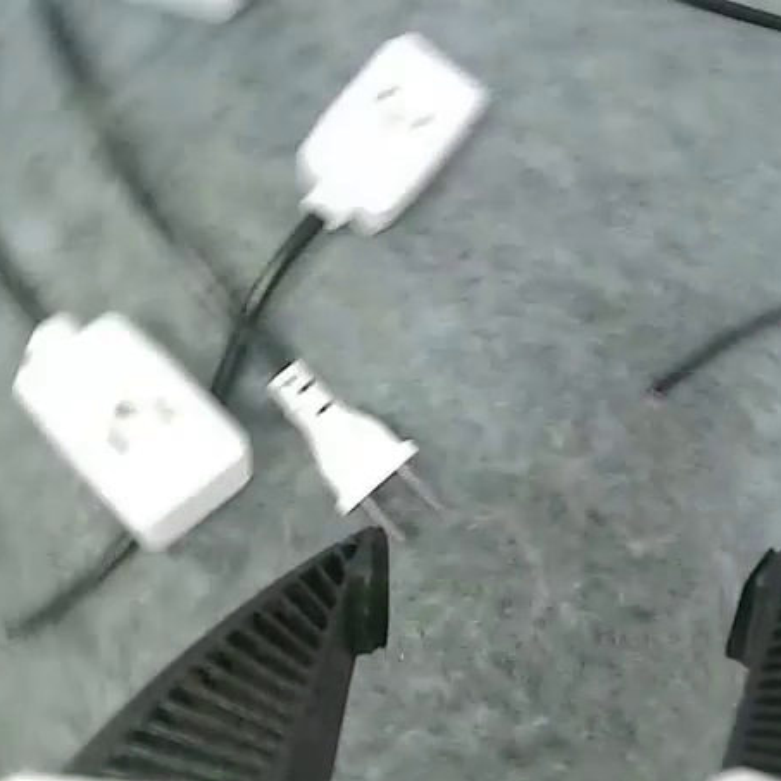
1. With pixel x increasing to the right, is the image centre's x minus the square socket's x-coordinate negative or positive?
positive
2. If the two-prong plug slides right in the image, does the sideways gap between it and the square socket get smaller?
no
